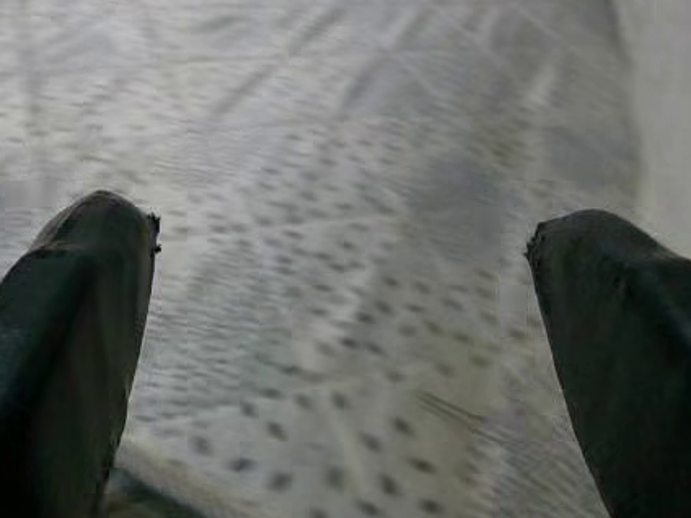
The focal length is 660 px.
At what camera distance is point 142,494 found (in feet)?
0.81

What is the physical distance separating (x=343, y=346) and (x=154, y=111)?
0.22 metres

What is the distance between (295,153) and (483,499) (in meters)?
0.23

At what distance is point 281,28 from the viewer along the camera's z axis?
0.55m

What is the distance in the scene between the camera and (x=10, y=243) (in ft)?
1.04

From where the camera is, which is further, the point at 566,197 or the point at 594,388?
the point at 566,197

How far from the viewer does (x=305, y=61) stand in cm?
51.0

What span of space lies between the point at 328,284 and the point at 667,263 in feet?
0.84

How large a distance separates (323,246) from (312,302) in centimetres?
4.1

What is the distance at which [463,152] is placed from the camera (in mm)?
451

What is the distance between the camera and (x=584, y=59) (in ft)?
1.96

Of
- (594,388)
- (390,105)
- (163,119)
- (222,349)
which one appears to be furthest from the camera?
(390,105)

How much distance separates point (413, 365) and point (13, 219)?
0.21 m

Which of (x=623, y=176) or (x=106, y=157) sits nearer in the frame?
(x=106, y=157)

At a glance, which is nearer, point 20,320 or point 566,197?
point 20,320

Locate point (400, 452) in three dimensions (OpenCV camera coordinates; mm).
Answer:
(21, 76, 272)

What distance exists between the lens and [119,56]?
0.48 m

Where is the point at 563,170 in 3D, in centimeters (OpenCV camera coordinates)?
(14.7, -6.1, 45.9)

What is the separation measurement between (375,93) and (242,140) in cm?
12.5

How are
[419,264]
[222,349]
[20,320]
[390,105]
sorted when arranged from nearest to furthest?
[20,320] < [222,349] < [419,264] < [390,105]

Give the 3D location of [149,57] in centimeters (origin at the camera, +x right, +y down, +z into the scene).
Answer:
(-14.8, -15.2, 48.0)

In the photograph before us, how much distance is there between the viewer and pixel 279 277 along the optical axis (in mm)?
329

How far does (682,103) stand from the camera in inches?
14.55
